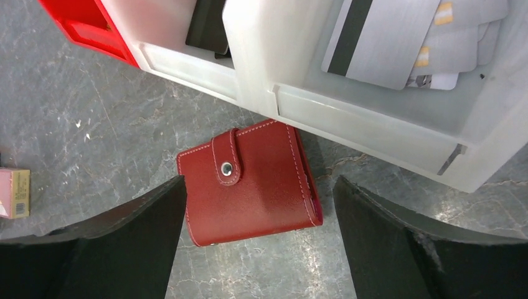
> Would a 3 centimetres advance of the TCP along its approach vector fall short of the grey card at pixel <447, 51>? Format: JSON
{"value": true}
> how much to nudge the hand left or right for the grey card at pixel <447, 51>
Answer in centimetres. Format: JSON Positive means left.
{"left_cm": -10.3}
